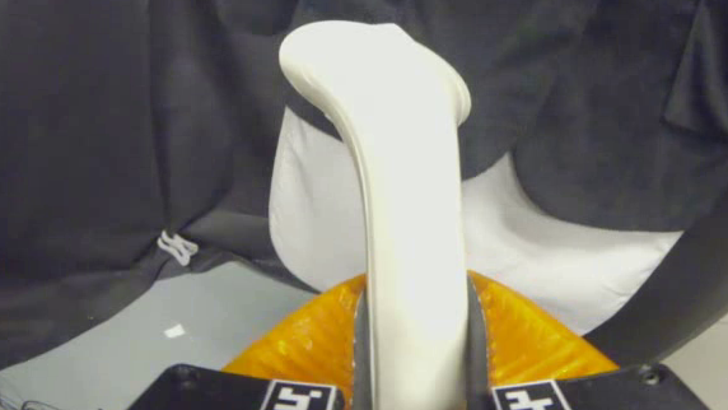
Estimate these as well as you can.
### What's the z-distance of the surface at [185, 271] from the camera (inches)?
Roughly 14.7 inches

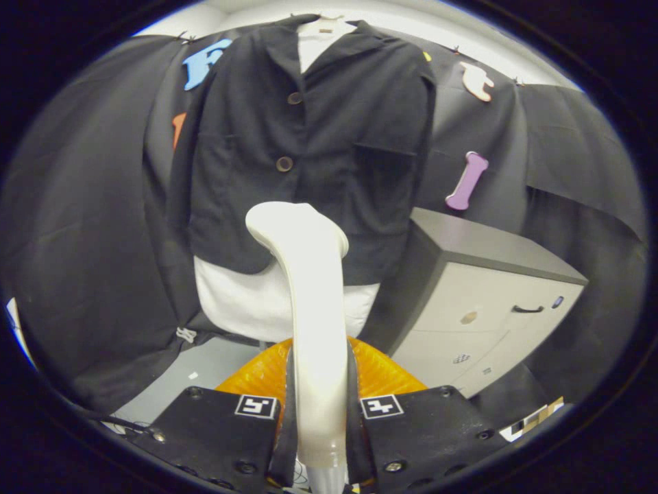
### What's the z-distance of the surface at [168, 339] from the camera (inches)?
Roughly 11.4 inches

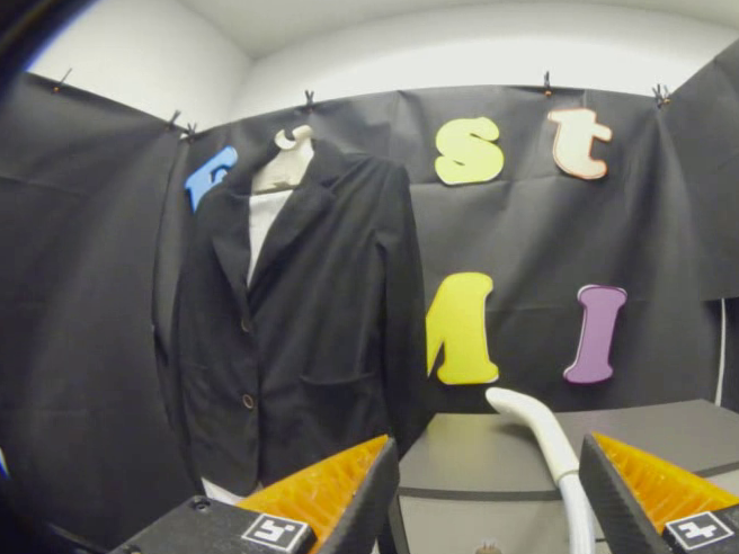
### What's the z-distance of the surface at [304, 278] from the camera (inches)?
Roughly 19.7 inches

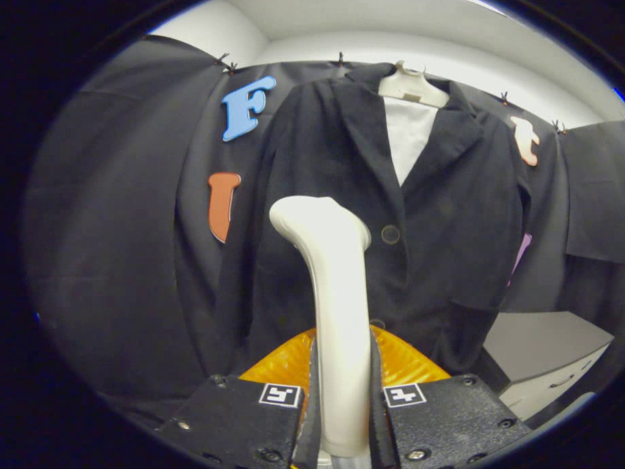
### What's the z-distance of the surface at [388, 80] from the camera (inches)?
Roughly 9.0 inches

